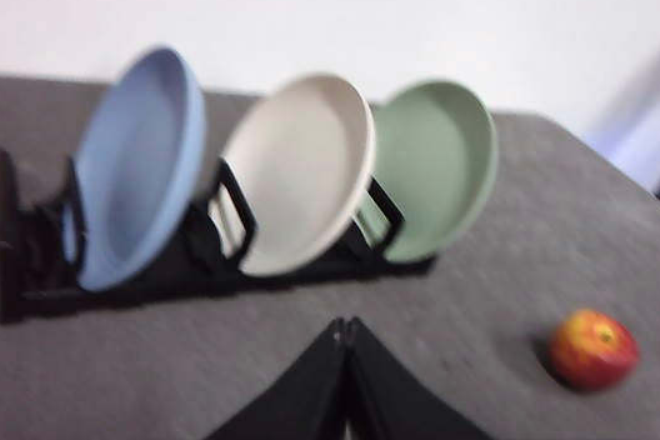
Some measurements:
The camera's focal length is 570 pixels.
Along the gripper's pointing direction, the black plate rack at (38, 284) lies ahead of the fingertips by 27.4 centimeters.
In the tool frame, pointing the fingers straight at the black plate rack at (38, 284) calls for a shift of 23.3 centimeters left and 12.4 centimeters down.
